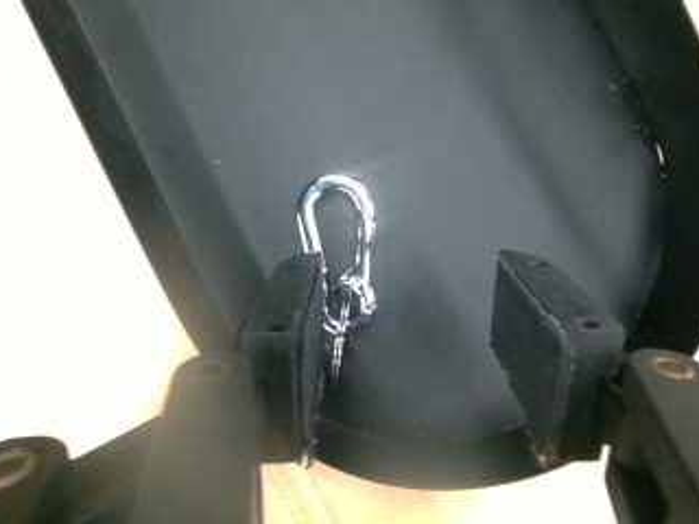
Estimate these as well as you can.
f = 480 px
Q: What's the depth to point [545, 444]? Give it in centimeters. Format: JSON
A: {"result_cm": 7.9}
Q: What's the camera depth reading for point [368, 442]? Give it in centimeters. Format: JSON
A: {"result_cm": 14.5}
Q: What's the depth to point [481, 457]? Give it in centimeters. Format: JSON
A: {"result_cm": 13.6}
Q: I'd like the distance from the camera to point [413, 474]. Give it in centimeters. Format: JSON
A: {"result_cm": 13.0}
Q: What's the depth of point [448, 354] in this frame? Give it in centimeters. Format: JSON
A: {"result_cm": 14.8}
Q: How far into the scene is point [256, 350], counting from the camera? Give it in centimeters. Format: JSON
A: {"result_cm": 7.4}
